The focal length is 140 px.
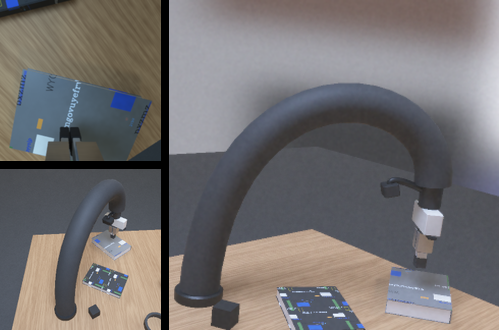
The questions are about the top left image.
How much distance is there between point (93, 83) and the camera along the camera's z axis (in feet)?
0.741

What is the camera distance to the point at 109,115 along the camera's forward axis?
20.5 cm

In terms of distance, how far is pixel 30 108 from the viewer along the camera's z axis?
0.188 meters

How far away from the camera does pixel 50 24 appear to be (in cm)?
20.8

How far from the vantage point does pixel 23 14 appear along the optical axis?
201 millimetres
